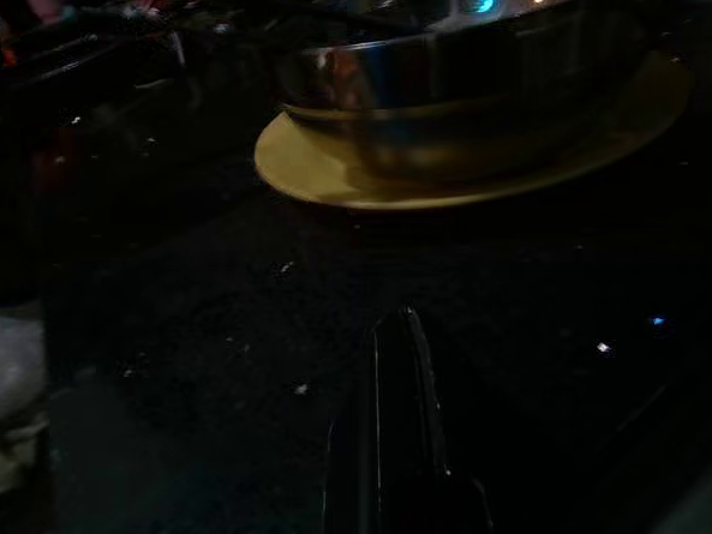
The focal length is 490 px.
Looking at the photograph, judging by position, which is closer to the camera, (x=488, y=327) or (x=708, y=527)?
(x=708, y=527)

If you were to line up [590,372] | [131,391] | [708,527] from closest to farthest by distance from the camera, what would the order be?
[708,527], [590,372], [131,391]

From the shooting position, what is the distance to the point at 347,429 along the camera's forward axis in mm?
77

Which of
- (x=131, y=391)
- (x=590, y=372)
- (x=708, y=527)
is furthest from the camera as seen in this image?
(x=131, y=391)

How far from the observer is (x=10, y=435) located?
85.5 cm

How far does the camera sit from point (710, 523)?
0.101 metres

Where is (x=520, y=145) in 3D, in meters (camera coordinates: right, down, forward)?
(0.063, -0.047, 0.177)

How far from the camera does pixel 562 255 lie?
16.8 centimetres

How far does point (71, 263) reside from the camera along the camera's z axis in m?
0.246

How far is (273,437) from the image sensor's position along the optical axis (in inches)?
5.30

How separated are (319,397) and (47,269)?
0.184 meters

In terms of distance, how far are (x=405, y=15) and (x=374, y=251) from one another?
0.477 ft

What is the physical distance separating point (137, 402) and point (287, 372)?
0.168ft

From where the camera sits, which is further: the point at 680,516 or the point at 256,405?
the point at 256,405

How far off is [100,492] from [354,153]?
14.5cm

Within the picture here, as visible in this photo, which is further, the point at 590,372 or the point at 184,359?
the point at 184,359

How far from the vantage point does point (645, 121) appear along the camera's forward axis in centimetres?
19.4

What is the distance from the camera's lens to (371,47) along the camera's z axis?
0.153 metres

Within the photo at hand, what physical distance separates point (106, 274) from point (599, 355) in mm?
214

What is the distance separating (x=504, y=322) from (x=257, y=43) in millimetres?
142

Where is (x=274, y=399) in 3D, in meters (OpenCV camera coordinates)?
(-0.025, 0.040, 0.146)

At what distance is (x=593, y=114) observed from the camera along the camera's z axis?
179mm

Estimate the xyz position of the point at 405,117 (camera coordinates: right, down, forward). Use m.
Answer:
(0.018, -0.054, 0.168)
